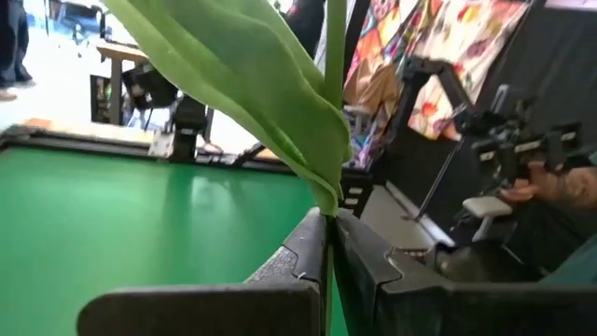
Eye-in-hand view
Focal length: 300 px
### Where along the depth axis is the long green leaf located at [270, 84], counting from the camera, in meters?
0.091 meters.

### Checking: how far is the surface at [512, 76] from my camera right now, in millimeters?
2010 millimeters.

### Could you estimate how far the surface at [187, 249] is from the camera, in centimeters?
54.6 centimeters.

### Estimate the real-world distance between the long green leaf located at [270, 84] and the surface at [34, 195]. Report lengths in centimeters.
67.5 centimeters.

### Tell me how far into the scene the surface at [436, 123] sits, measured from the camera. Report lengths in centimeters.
257.3 centimeters.

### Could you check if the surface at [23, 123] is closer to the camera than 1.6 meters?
Yes.

